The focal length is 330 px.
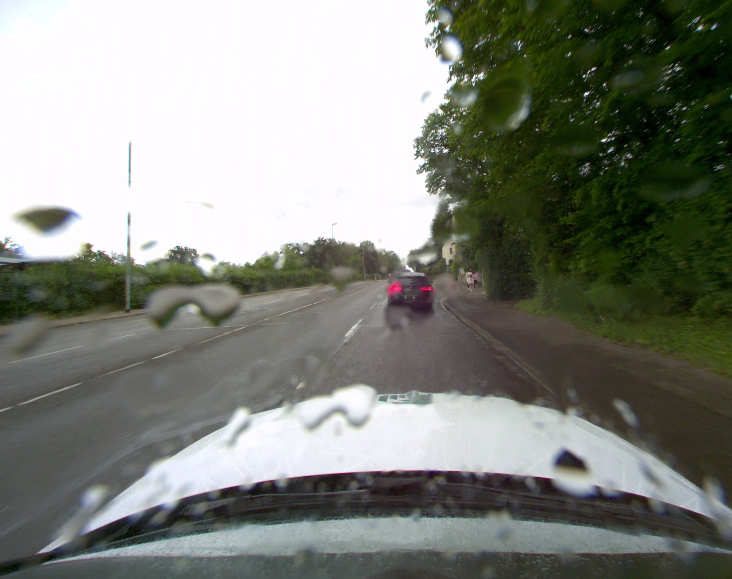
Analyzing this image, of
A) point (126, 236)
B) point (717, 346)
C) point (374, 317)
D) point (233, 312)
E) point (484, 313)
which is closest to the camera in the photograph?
point (717, 346)

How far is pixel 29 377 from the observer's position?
6259 millimetres

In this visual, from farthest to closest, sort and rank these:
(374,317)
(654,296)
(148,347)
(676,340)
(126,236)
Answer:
(126,236), (374,317), (148,347), (654,296), (676,340)

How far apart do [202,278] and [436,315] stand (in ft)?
68.6

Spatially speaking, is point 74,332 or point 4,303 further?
point 4,303

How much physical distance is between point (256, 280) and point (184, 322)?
24.1 m

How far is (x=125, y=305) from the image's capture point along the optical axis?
22110 mm

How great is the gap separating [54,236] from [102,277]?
66495mm

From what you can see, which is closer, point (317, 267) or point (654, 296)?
point (654, 296)

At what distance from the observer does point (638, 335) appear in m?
5.28

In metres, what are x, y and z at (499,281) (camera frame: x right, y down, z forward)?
(5.80, -0.35, 13.82)

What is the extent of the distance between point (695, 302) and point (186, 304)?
87.6 feet

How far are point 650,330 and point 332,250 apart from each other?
180ft

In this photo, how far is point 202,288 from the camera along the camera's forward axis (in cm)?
2849

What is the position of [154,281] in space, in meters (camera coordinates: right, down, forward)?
(-13.49, -0.59, 23.20)

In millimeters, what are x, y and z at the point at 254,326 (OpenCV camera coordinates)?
(-3231, 1058, 10395)

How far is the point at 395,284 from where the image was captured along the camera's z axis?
1241cm

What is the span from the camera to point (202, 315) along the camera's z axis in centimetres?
1576

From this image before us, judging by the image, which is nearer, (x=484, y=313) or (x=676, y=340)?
(x=676, y=340)

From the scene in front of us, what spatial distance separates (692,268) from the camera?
3.97 metres

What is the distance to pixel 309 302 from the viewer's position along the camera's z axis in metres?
19.2

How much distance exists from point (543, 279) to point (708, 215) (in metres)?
5.35

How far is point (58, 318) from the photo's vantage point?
1755cm
